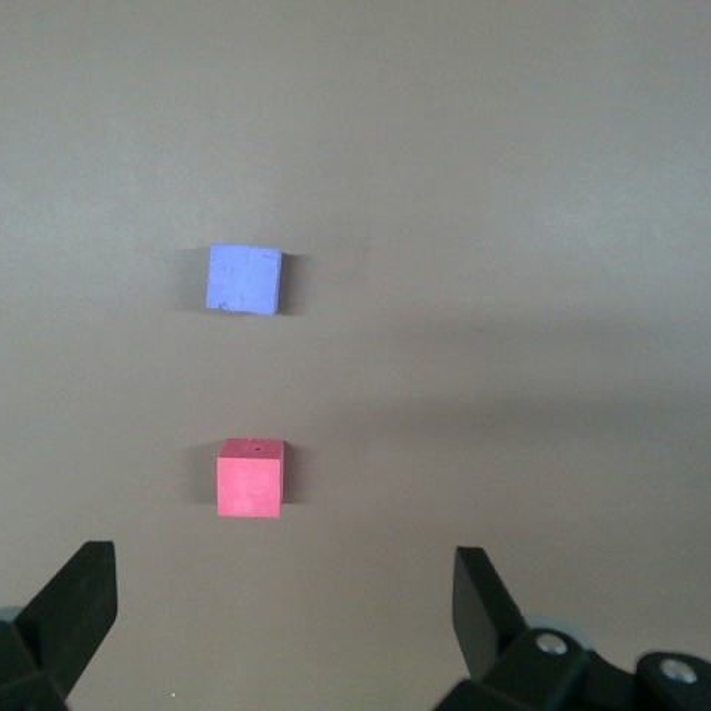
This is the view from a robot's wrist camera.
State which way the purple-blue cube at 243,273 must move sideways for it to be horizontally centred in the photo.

right

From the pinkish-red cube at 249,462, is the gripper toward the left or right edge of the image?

right

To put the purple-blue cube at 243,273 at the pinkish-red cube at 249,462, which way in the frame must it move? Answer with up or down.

down

